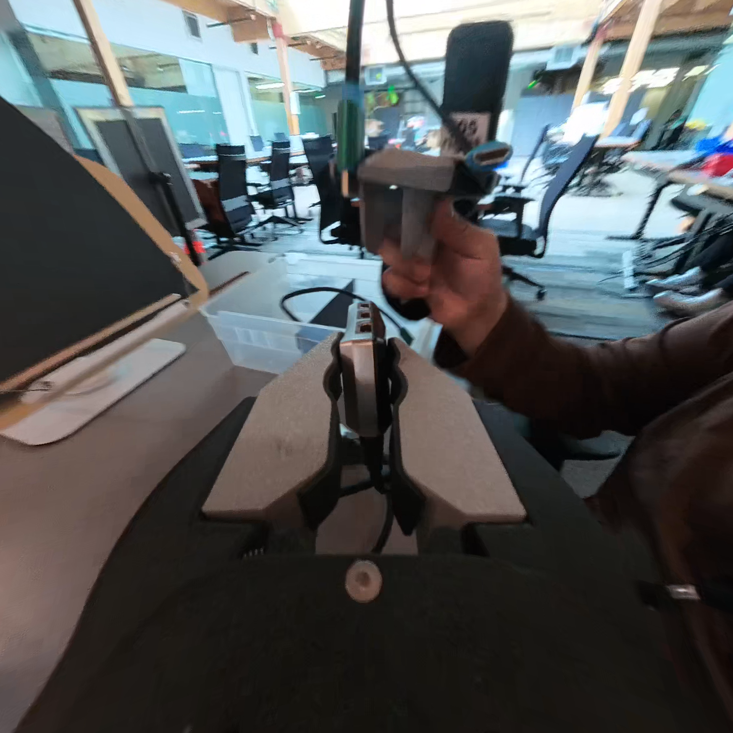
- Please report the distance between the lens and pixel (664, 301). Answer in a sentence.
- Pixel (664, 301) lies at roughly 201.0 centimetres from the camera.
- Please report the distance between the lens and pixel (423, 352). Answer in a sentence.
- Pixel (423, 352) lies at roughly 48.4 centimetres from the camera.
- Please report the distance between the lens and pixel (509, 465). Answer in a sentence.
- Pixel (509, 465) lies at roughly 7.4 centimetres from the camera.
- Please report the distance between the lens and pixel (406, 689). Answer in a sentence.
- Pixel (406, 689) lies at roughly 4.0 centimetres from the camera.
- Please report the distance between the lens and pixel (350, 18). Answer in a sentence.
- Pixel (350, 18) lies at roughly 12.4 centimetres from the camera.
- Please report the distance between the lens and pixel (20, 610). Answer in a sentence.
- Pixel (20, 610) lies at roughly 23.7 centimetres from the camera.
